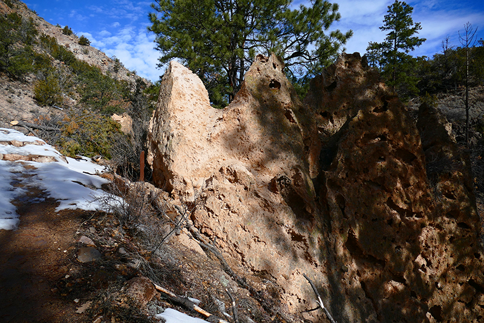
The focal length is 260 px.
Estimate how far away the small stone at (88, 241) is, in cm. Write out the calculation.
Edges: (80, 238), (95, 245)
Physical size ≈ 17.3 cm
Size in pixels = √((95 - 80)² + (245 - 238)²) = 17 px
Depth = focal length · physical size / size in pixels = 260 · 17.3 / 17 = 264.6 cm
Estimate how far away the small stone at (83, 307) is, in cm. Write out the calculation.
Edges: (76, 312), (92, 302)
Physical size ≈ 14.1 cm
Size in pixels = √((92 - 76)² + (312 - 302)²) = 19 px
Depth = focal length · physical size / size in pixels = 260 · 14.1 / 19 = 192.9 cm
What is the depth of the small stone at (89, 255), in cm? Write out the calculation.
Edges: (77, 255), (100, 254)
Physical size ≈ 22.0 cm
Size in pixels = √((100 - 77)² + (255 - 254)²) = 23 px
Depth = focal length · physical size / size in pixels = 260 · 22.0 / 23 = 248.7 cm
